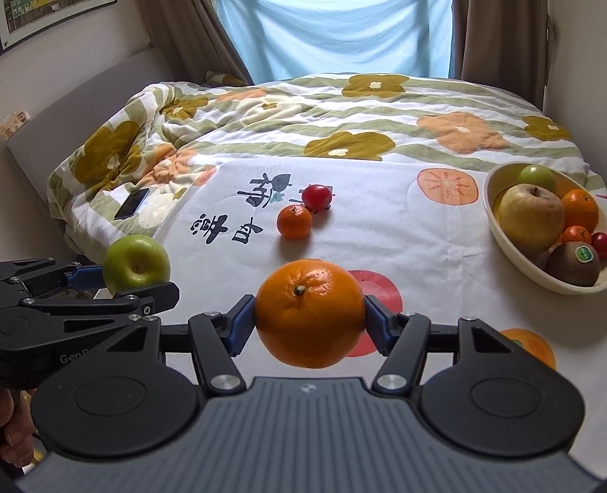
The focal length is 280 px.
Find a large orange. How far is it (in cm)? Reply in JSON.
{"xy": [310, 305], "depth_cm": 11.4}
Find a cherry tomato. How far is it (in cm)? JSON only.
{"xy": [317, 197], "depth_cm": 30.9}
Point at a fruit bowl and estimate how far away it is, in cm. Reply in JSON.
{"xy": [502, 177], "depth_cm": 27.6}
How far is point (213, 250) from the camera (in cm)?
30.3
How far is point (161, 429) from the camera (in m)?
0.038
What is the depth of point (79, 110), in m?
0.836
